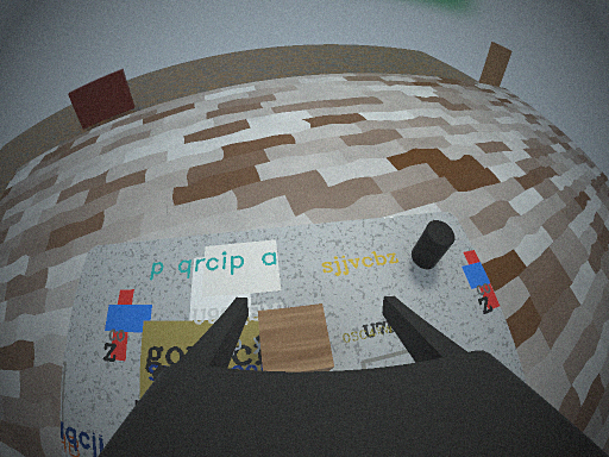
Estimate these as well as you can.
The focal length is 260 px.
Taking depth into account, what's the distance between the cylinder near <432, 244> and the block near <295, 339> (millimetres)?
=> 144 mm
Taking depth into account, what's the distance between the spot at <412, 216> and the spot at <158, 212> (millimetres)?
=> 300 mm
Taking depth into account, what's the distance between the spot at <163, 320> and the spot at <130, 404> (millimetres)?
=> 85 mm
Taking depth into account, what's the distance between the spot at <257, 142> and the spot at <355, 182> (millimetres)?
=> 159 mm
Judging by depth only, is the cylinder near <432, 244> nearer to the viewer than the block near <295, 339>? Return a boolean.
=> false
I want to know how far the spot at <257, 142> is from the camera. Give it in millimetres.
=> 364 mm
